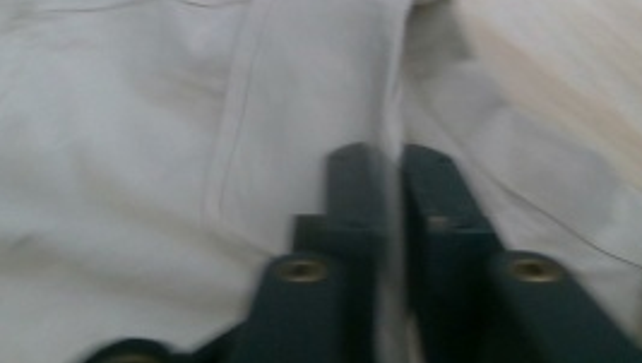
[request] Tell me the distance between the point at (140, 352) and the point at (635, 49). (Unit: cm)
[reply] 21 centimeters
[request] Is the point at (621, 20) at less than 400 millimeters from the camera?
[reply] Yes
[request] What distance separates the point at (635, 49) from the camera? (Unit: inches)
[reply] 8 inches
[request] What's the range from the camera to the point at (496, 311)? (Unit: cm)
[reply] 7 centimeters
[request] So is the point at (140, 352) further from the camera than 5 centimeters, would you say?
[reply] Yes
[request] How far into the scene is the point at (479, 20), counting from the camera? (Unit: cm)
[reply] 20 centimeters
